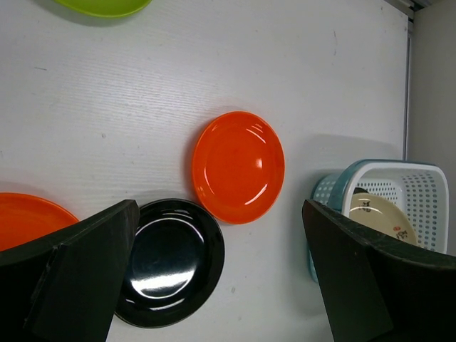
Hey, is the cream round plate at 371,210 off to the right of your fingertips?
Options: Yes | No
Yes

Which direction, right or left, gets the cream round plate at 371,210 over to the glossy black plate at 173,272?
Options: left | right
left

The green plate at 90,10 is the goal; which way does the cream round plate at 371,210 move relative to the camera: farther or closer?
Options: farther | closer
closer

